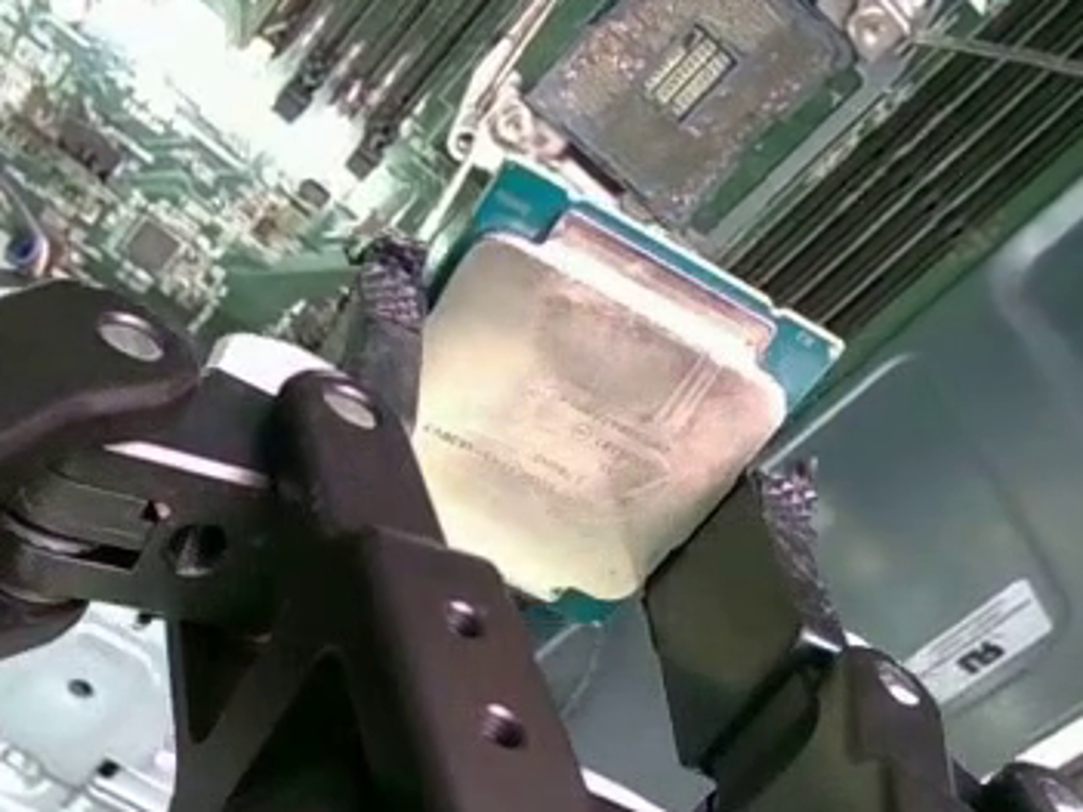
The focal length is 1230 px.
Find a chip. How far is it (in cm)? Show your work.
Location: (708, 47)
Edges: (615, 1), (757, 138)
Span in the image = √((757 − 615)² + (138 − 1)²) = 197 px
Actual span ≈ 4.7 cm
Distance from the camera = focal length × actual span / span in the image = 1230 × 4.7 / 197 = 29.3 cm
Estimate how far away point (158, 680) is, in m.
0.295
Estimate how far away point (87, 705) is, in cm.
30.0
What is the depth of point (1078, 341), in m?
0.271
